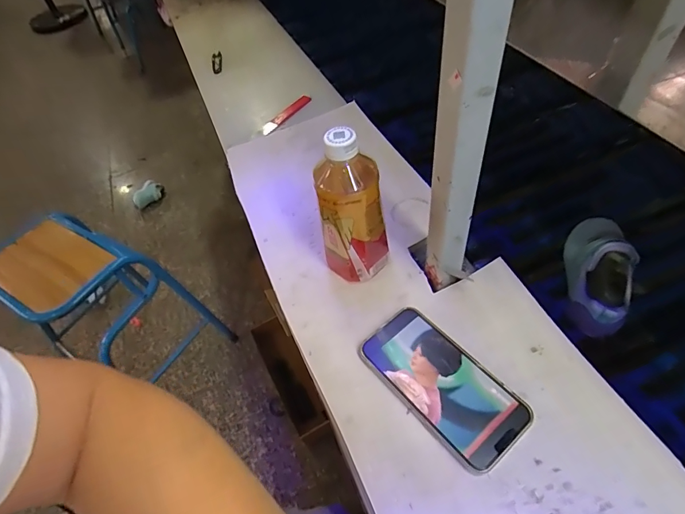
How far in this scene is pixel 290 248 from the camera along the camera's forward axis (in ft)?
1.775

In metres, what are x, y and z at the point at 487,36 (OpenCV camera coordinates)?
(0.091, -0.139, 0.262)

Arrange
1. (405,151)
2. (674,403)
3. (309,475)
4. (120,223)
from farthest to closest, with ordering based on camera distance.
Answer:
1. (120,223)
2. (309,475)
3. (405,151)
4. (674,403)

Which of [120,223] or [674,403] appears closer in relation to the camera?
[674,403]

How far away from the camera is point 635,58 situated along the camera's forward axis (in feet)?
1.085

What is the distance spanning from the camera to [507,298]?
0.460 m

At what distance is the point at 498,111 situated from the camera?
0.764 meters

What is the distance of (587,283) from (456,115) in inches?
11.89

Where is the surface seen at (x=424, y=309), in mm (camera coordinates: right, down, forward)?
(91, 58, 464)

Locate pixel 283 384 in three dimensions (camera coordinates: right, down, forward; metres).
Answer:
(-0.166, 0.360, 1.178)

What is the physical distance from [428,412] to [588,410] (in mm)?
145

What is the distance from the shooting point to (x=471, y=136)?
1.064 ft

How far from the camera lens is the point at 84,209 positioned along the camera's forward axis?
71.67 inches

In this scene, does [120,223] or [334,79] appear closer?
[334,79]

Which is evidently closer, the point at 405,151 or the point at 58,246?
the point at 405,151

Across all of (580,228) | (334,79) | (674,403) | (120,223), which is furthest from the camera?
(120,223)

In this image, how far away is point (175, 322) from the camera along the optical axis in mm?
1384

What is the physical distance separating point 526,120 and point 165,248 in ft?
4.431

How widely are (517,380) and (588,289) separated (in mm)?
153

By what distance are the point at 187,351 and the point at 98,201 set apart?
933 millimetres

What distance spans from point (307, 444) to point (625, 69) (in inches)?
40.67

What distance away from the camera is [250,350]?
1280 mm

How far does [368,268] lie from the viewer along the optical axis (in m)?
0.477
